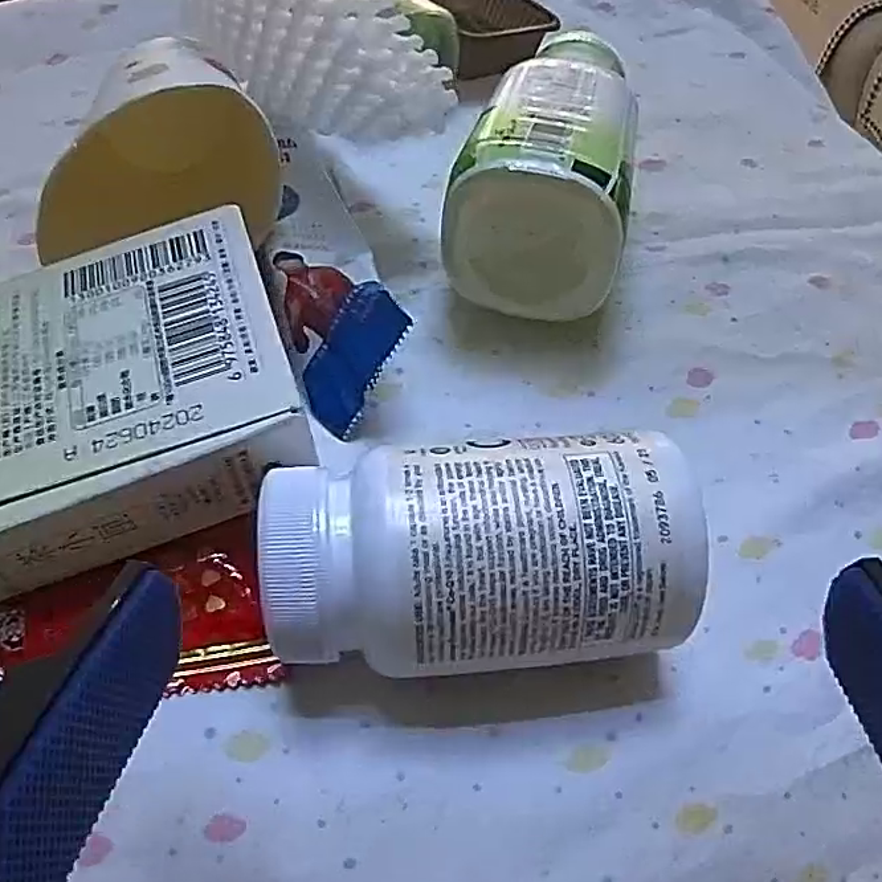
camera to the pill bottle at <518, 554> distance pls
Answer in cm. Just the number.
14.1
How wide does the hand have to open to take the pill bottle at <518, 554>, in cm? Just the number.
4.4
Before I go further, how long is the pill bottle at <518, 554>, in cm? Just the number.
8.2
